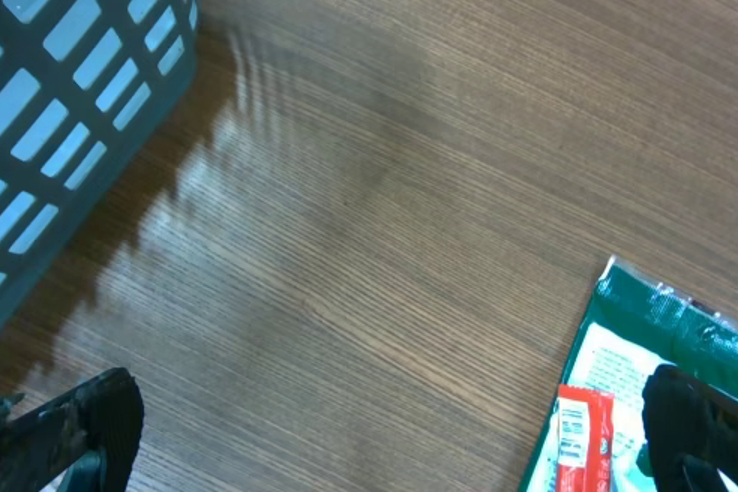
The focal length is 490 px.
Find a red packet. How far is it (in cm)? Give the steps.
Pixel: (585, 431)
Edges: (558, 438), (612, 438)
Apparent size = 612 - 558 = 54 px
Actual size ≈ 3.1 cm
Depth = focal length * actual size / apparent size = 490 * 3.1 / 54 = 28.1 cm
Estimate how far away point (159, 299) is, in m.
0.272
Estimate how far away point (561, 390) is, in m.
0.278
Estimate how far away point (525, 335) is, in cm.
28.8
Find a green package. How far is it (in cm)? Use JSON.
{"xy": [650, 327], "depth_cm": 29.3}
